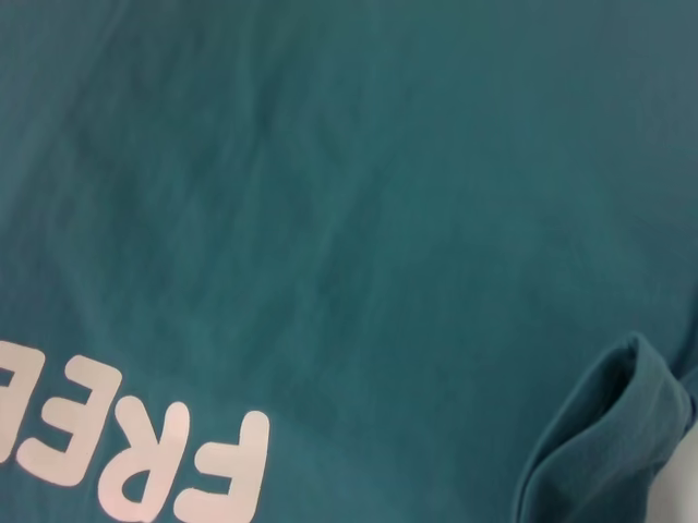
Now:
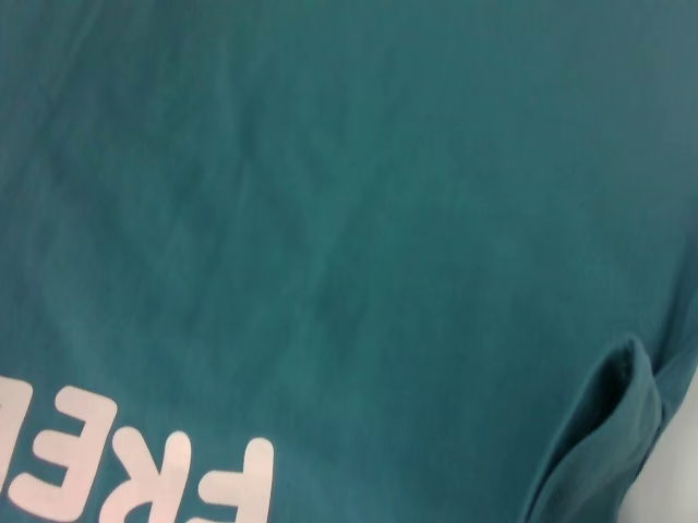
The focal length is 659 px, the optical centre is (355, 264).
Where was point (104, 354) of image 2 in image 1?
[113, 326]
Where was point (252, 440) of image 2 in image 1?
[249, 414]
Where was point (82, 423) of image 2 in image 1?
[88, 391]
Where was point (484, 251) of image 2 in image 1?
[492, 233]
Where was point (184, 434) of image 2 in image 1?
[184, 405]
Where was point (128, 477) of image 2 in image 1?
[128, 445]
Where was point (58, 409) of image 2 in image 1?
[67, 377]
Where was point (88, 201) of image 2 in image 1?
[107, 179]
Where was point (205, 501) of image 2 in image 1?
[200, 472]
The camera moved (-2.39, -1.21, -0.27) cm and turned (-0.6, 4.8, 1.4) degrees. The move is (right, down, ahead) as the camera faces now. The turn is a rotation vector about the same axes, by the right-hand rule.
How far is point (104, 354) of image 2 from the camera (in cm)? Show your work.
Same point in image 1: (113, 326)
Lens distortion: small
Corrected for the turn = (113, 326) rotated by (0.6, -4.8, -1.4) degrees = (50, 328)
Parallax in x = 50 - 104 = -54 px
Pixels from centre = 50 - 355 = -305 px
Depth = (focal length * move right - pixels from centre * move ahead) / parallax = (659 * (-2.39) - (-305) * (-0.27)) / (-54) = (-1575.01 - 82.35) / (-54) = -1657.36 / (-54) = 30.7 cm
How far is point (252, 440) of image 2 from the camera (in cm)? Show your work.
Same point in image 1: (249, 414)
Lens distortion: small
Corrected for the turn = (249, 414) rotated by (0.6, -4.8, -1.4) degrees = (195, 412)
Parallax in x = 195 - 252 = -57 px
Pixels from centre = 195 - 355 = -160 px
Depth = (focal length * move right - pixels from centre * move ahead) / parallax = (659 * (-2.39) - (-160) * (-0.27)) / (-57) = (-1575.01 - 43.2) / (-57) = -1618.21 / (-57) = 28.4 cm
